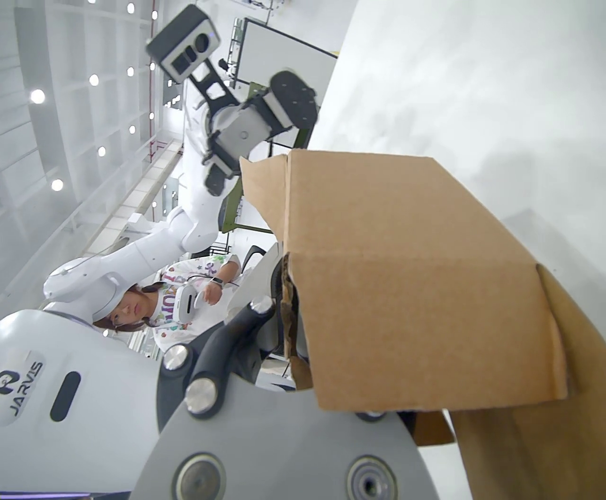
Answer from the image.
- pixel (98,335) range from camera: 16 inches.
- pixel (100,70) compared to pixel (65,75), nearer: Pixel (65,75).
- distant one of pixel (386,177), pixel (417,227): Pixel (386,177).
- depth of pixel (137,55): 210 inches.
- pixel (216,123) depth estimate: 11 inches.
- true distance pixel (137,55) to pixel (386,177): 320 inches.
- distance from pixel (98,335) to pixel (65,75): 244 inches.
